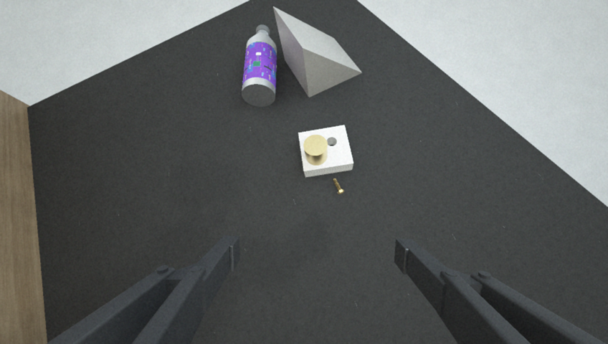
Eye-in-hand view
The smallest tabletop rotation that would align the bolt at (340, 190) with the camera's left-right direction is 67 deg.
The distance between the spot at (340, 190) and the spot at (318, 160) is 6 cm.
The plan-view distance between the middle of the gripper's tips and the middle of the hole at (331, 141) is 19 cm.
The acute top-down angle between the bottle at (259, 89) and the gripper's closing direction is 88 deg.
